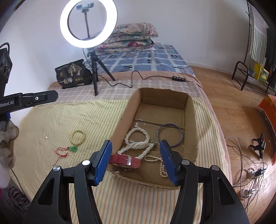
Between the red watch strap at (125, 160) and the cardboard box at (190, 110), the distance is 213 mm.
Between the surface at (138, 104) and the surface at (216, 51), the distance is 1757 mm.
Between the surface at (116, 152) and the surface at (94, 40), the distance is 402 mm.
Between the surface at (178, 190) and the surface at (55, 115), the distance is 521 mm.
